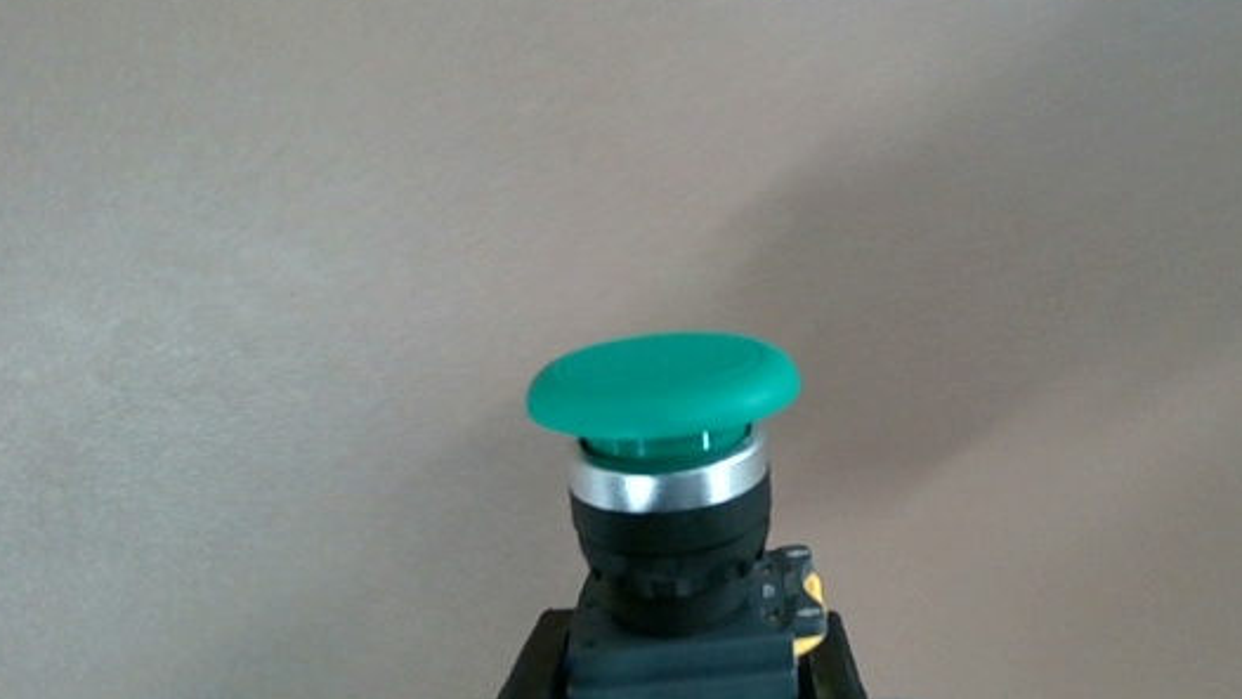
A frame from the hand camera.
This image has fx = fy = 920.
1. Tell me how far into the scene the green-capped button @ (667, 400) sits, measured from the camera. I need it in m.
It's about 0.125 metres away.
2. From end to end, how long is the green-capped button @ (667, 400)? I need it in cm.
3.8 centimetres or so.
